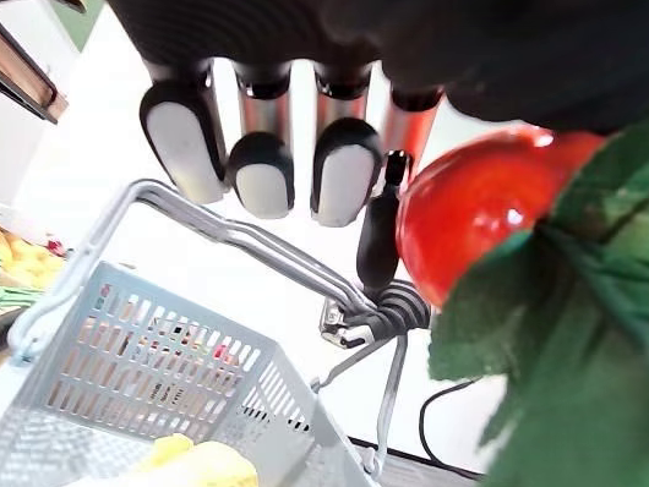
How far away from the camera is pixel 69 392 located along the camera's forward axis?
403 millimetres

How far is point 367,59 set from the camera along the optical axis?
0.261 feet

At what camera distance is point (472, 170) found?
3.68 inches

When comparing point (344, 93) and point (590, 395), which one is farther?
point (344, 93)

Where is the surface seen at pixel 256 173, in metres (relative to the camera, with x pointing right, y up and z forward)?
(-0.020, 0.020, 0.108)

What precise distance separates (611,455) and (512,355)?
2.2 centimetres

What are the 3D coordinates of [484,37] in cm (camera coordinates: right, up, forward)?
(2.2, 2.8, 5.3)

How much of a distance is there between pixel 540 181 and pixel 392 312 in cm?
29.7

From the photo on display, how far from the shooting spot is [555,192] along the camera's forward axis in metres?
0.083

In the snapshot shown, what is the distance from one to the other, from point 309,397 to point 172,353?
182mm

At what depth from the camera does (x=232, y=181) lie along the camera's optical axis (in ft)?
0.369

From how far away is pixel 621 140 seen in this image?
0.216 ft

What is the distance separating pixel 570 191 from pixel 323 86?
61mm

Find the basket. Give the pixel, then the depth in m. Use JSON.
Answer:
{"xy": [146, 367], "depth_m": 0.439}

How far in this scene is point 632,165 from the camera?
6.4 cm

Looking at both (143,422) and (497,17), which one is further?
(143,422)

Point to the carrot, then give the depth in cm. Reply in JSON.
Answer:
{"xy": [486, 208], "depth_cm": 9.1}

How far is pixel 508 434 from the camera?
0.078 m

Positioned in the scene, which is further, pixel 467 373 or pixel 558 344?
pixel 467 373
